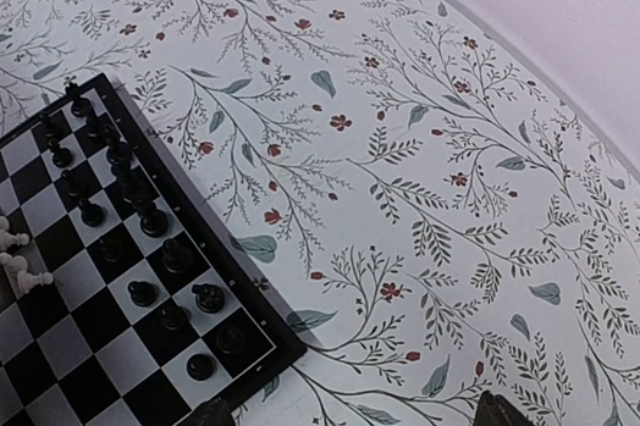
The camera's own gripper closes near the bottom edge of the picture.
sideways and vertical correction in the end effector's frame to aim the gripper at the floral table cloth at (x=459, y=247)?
8.4cm to the right, 6.8cm down
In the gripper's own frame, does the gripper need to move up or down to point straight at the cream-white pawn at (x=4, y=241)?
down
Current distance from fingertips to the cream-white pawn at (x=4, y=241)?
26.3cm
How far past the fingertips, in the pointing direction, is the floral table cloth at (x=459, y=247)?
19.9cm
